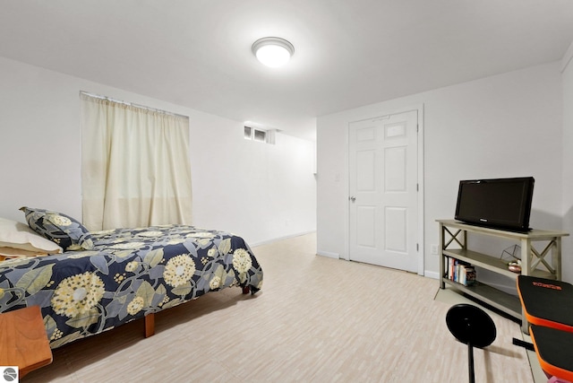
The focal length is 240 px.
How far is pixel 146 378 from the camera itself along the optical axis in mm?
1445

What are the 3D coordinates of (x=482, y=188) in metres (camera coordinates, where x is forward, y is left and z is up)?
(2.41, -1.93, 0.03)

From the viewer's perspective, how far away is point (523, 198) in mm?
2023

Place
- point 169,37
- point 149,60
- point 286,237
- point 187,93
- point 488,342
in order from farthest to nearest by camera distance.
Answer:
point 286,237 > point 187,93 > point 149,60 > point 169,37 > point 488,342

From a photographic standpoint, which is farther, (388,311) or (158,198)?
(158,198)

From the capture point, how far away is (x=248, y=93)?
316 cm

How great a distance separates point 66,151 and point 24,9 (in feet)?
4.54

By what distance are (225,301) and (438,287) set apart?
2.33m

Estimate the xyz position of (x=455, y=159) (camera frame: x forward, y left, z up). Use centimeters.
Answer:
(289, -200, 38)

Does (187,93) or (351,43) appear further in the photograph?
(187,93)

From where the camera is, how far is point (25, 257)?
1.59 meters

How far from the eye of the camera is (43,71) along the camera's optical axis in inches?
98.9

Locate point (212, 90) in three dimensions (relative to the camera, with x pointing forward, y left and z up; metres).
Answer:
(3.06, 0.93, 1.27)

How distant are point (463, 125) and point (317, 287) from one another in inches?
99.2

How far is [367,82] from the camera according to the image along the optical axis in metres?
2.84

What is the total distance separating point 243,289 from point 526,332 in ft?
7.81

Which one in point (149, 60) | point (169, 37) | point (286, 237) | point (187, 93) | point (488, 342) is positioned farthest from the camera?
point (286, 237)

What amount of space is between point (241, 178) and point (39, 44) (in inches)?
114

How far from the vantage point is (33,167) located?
8.06 feet

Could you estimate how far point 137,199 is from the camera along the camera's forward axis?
3174 millimetres

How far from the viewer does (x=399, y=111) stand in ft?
10.8

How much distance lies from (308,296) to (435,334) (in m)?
1.13
